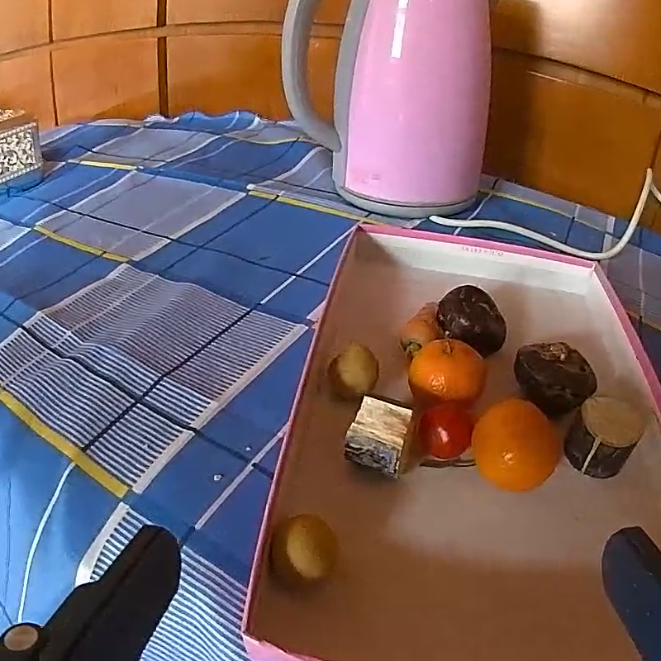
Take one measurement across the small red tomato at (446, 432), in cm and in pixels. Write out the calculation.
True size ~ 2.5 cm
Endpoints: (446, 402), (446, 458)
Size in the image = 458 - 402 = 56 px
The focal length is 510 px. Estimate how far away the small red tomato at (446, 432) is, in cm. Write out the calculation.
Distance = focal length * true size / size in the image = 510 * 2.5 / 56 = 22.8 cm
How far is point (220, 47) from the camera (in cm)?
60.3
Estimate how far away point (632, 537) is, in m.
0.091
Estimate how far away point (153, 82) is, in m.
0.672
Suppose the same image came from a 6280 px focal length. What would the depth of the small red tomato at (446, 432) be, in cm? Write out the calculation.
Distance = focal length * true size / size in the image = 6280 * 2.5 / 56 = 280.4 cm
